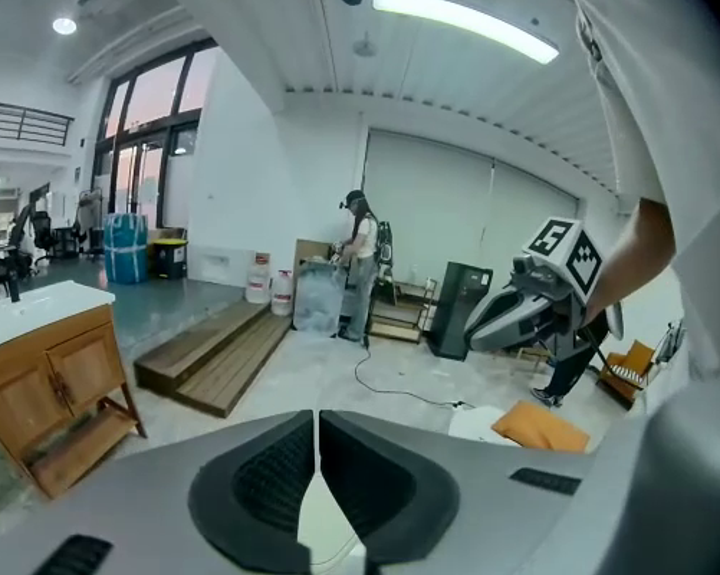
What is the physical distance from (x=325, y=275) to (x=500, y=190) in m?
2.770

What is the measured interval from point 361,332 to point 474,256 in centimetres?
194.8

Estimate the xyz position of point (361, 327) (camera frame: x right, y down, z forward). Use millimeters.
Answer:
(21, 425, 2321)

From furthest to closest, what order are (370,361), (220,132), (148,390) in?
1. (220,132)
2. (370,361)
3. (148,390)

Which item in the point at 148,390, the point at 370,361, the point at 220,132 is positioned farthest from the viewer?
the point at 220,132

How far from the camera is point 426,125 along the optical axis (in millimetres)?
2454

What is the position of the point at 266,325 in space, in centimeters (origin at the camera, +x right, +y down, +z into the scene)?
(-95.4, 39.0, 206.1)

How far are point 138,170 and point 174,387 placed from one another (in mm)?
4379

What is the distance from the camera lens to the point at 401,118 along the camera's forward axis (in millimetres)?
2421

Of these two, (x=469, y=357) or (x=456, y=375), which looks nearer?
(x=456, y=375)

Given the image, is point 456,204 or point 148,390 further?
point 456,204

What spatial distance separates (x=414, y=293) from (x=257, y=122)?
3.111m

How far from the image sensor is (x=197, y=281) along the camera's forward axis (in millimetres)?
2452

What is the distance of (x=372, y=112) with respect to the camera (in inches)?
94.26

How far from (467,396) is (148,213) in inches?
208.61

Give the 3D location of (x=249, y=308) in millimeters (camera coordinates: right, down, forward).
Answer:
(-1198, 218, 2145)

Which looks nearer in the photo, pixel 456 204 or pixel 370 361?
pixel 370 361

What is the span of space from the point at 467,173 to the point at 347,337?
106.69 inches

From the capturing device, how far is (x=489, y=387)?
6.413 feet

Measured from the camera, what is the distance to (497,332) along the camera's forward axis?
219 mm

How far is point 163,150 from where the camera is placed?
8.059ft

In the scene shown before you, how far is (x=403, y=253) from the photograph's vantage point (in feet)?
9.470

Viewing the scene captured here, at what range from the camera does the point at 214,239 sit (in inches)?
100.45
